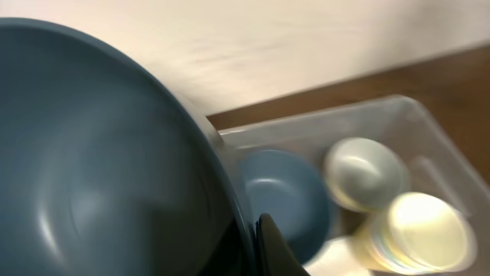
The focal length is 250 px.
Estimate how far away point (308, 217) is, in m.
0.345
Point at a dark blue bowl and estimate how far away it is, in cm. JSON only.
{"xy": [285, 184], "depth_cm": 39.1}
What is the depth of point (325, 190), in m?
0.332
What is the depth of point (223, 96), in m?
0.488
